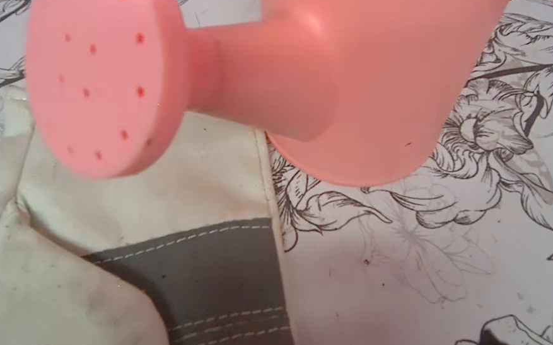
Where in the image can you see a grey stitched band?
(197, 283)

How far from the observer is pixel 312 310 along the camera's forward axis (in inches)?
6.75

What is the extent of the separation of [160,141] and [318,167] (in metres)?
0.121

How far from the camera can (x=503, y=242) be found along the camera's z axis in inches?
7.51

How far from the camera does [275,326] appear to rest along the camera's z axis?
0.161m

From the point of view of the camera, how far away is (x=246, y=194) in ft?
0.624

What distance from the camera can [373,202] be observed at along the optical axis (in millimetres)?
197

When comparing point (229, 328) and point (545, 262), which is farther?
point (545, 262)

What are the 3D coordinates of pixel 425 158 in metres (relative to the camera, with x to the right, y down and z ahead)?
(0.071, -0.007, 0.204)

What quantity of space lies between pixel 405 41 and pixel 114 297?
13.4cm

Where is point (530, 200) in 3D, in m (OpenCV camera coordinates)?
(0.117, 0.011, 0.202)

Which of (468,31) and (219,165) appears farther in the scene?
(219,165)

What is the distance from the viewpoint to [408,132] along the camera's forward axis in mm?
172

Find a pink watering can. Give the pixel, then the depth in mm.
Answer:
(394,22), 126 mm

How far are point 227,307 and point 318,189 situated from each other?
0.212 ft

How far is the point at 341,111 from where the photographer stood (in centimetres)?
15.9

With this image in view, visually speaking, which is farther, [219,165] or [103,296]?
[219,165]

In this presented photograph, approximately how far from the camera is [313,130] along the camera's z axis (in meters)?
0.163

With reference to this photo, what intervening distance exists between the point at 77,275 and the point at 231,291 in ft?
0.192
